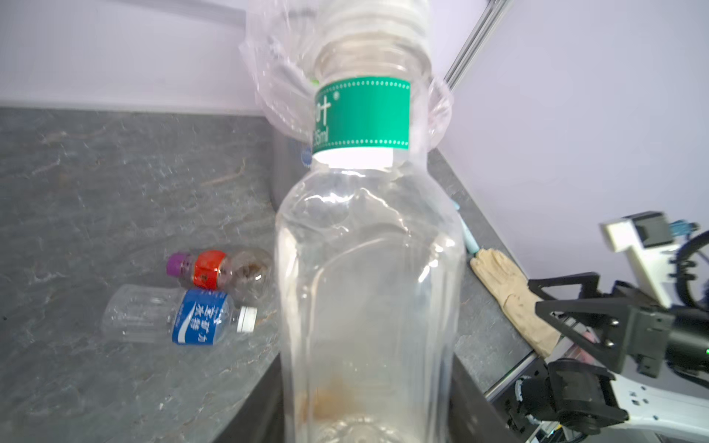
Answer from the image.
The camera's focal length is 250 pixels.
[request] Could you estimate how far the spot at pixel (x=466, y=385) is from the camera? A rough figure will do.
[reply] 71 millimeters
[request] Which of the spot at pixel (x=69, y=366) and the spot at pixel (x=647, y=166) is at the front, depth-wise?
[reply] The spot at pixel (x=69, y=366)
[request] Give the range difference of the spot at pixel (x=199, y=172) relative to the spot at pixel (x=254, y=280). A rough figure will do.
[reply] 71 millimeters
[request] Tell me which of the spot at pixel (x=563, y=32) and the spot at pixel (x=614, y=327) is more distant from the lens.
[reply] The spot at pixel (x=563, y=32)
